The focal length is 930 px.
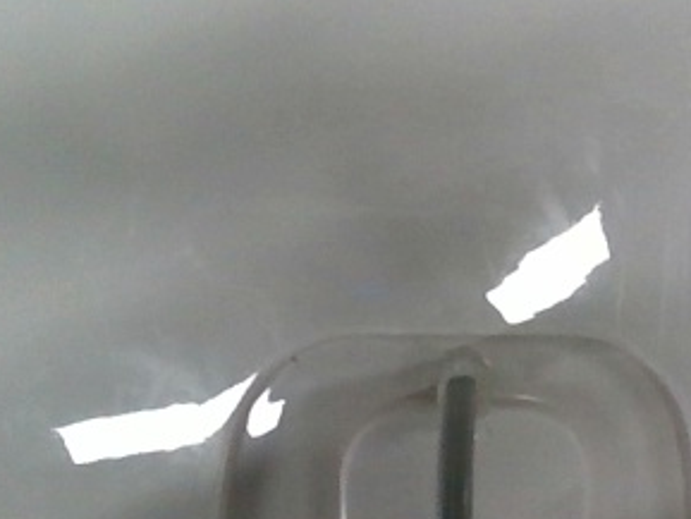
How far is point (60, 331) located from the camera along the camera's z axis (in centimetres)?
19.2

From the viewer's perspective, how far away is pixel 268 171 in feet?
0.625

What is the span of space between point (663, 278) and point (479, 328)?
0.039 meters

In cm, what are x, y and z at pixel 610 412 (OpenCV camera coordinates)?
(5.6, 3.2, 18.8)

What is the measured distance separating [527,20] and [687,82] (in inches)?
1.35

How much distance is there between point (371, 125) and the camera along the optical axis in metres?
0.187

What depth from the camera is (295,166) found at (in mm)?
190

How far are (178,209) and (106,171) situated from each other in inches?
0.59

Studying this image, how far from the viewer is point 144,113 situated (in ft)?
0.624

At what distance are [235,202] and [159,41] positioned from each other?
0.108ft

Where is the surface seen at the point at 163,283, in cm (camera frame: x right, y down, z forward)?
(-3.5, 0.5, 19.3)

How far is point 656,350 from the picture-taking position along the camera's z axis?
184mm

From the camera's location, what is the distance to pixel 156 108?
0.623 ft

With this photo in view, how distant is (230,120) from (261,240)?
0.078 feet

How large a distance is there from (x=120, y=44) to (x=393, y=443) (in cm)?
9.4

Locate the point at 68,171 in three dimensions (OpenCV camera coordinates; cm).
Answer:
(-5.2, -1.7, 19.2)

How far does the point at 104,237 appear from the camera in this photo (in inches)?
7.58

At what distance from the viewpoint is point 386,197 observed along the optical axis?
0.617 feet
